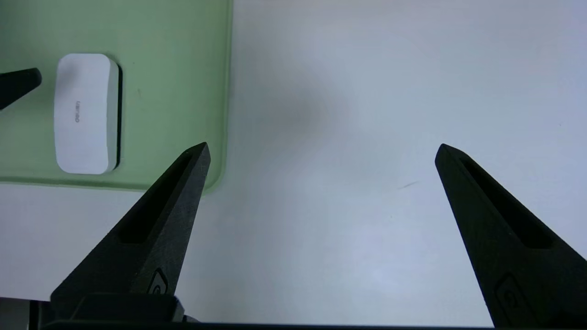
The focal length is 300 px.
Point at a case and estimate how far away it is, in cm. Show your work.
Position in the image: (85, 112)
Edge pixels: (84, 173), (89, 53)
Size in pixels = √((89 − 84)² + (173 − 53)²) = 120 px
True size ≈ 12.9 cm
Distance = focal length × true size ÷ size in pixels = 300 × 12.9 ÷ 120 = 32.2 cm
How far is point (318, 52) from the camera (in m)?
0.323
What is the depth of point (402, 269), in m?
0.321
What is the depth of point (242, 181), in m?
0.333
